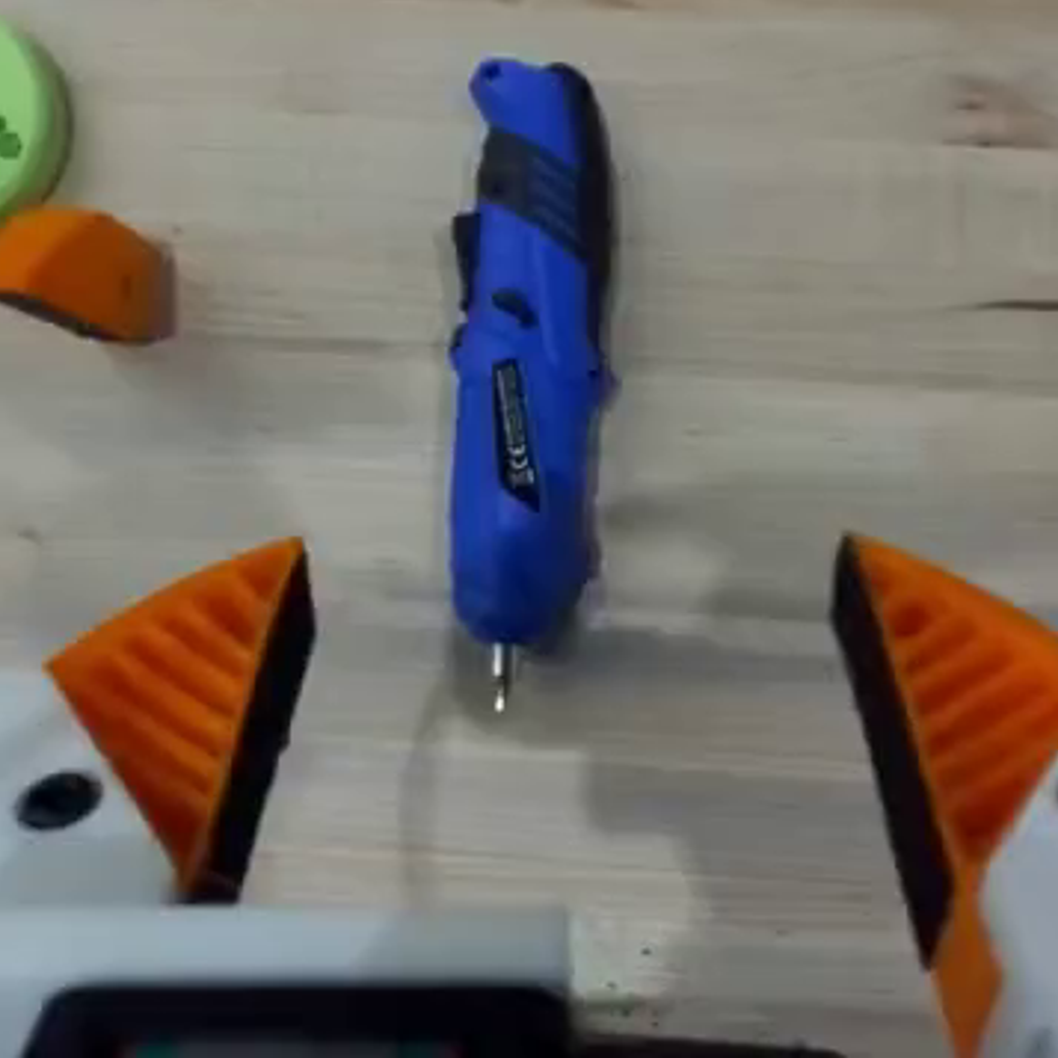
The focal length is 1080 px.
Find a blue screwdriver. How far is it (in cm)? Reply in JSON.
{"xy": [531, 348], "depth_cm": 36.4}
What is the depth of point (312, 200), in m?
0.409
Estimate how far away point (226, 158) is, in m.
0.410
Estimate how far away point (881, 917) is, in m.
0.395
